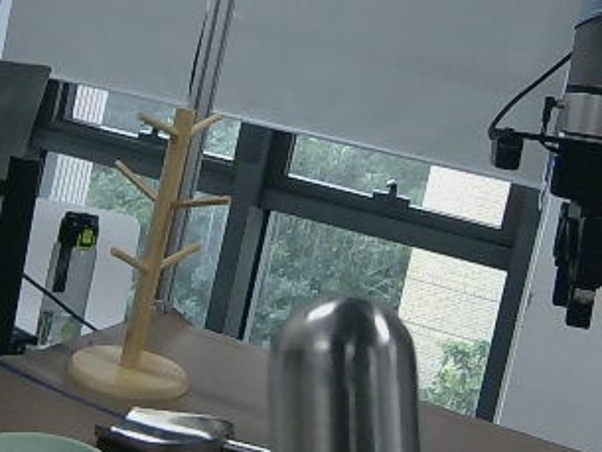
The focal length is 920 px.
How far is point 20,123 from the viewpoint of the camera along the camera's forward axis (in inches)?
51.08

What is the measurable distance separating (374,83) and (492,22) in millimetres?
363

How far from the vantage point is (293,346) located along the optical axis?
13.4 cm

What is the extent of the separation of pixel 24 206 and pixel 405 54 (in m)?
1.568

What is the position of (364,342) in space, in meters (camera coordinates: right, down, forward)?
(0.009, 0.016, 0.131)

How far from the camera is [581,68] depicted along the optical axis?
852 mm

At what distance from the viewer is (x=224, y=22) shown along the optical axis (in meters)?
1.394

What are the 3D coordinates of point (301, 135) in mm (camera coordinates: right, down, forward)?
(0, -266, 2673)

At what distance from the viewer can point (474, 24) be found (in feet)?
8.106

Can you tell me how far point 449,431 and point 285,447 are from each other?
1.142 m

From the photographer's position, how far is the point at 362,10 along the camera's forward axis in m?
2.550

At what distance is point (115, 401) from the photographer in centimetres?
107.0

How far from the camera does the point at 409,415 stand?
0.132 m

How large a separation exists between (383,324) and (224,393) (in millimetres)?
1076

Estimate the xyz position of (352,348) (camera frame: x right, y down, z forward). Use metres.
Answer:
(0.007, 0.017, 0.130)

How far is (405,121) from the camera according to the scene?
2.551m
